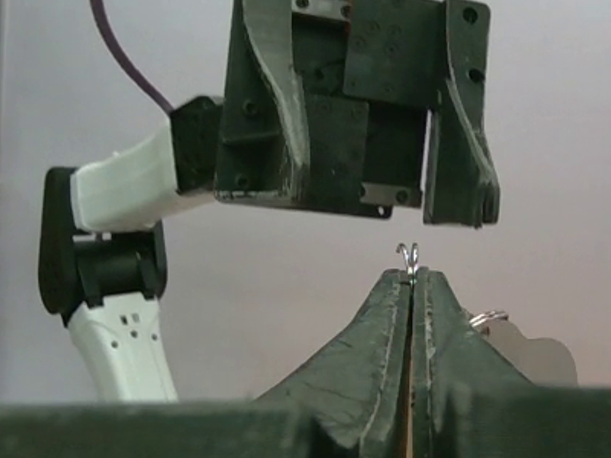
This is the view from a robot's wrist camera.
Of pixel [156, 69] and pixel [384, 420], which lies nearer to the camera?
pixel [384, 420]
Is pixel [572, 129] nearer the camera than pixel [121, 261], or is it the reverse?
pixel [121, 261]
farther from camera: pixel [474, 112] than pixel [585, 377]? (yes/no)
no
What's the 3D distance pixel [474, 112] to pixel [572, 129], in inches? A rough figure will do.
24
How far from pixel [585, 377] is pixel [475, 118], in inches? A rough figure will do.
30
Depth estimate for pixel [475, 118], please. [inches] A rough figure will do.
10
